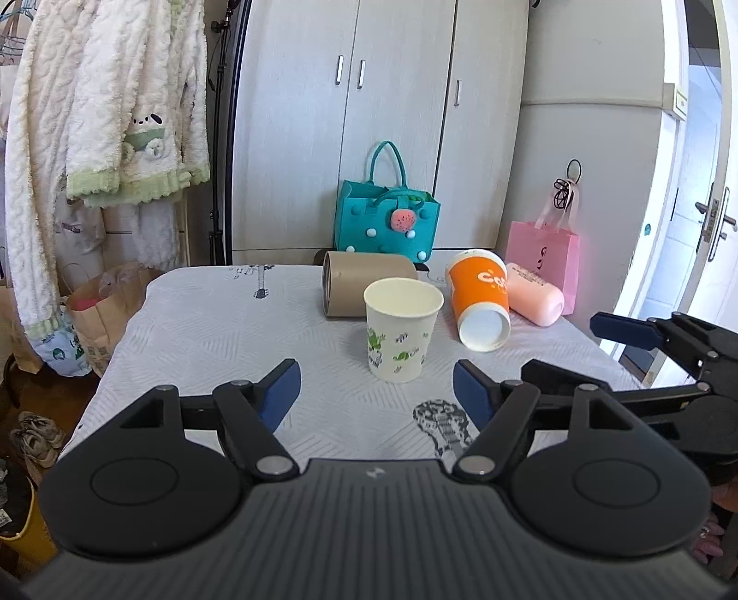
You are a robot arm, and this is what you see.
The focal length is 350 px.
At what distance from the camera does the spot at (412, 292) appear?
Approx. 30.8 cm.

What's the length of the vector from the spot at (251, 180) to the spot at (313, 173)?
Approx. 19.2 cm.

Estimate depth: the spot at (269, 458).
Approx. 6.2 cm.

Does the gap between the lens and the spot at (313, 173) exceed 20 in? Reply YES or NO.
YES.

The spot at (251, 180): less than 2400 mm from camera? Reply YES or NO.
YES.

